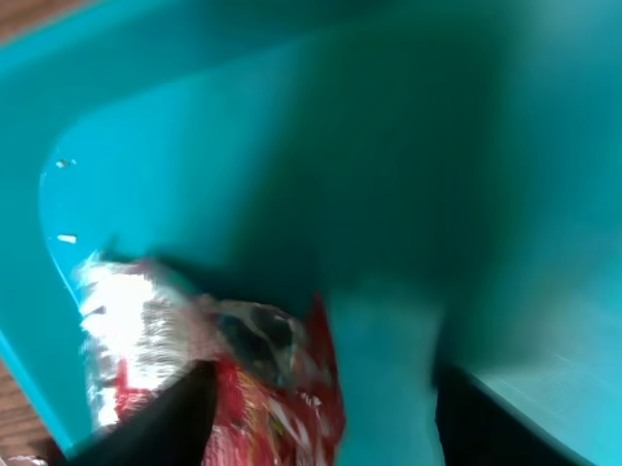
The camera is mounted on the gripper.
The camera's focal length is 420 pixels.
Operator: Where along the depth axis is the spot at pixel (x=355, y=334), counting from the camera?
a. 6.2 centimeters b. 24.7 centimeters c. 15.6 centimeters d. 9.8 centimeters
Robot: d
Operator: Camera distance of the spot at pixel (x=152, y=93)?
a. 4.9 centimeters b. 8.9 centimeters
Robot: b
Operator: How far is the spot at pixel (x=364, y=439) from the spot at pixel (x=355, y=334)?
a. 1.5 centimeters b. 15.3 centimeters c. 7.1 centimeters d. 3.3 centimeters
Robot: d
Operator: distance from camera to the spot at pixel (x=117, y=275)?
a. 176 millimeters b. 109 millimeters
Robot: b
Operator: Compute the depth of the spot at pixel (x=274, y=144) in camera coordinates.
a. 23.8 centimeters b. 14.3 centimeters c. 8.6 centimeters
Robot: c
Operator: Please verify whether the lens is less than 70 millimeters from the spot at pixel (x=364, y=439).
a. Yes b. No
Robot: b
